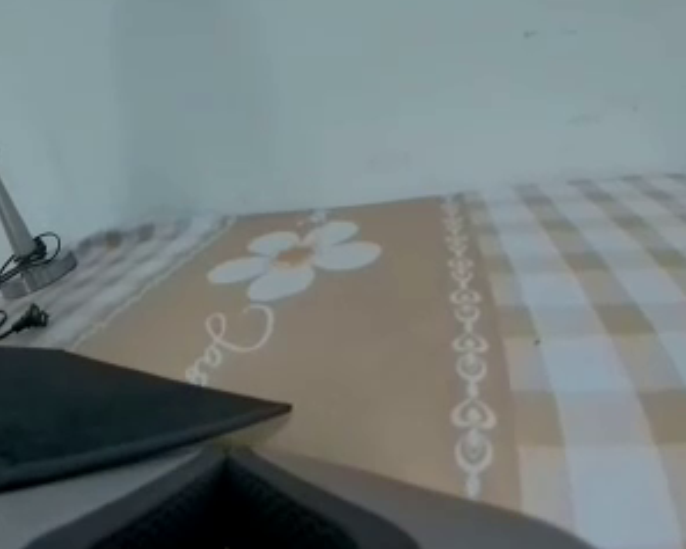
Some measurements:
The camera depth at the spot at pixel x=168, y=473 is 0.07 meters.
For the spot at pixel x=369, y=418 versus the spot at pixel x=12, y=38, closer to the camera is the spot at pixel x=369, y=418.
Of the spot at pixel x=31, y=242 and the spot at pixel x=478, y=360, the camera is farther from the spot at pixel x=31, y=242.
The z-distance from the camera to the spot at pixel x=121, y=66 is 0.45 meters.
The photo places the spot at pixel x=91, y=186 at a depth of 0.57 meters.
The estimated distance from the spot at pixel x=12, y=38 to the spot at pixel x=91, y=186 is 0.40 meters.
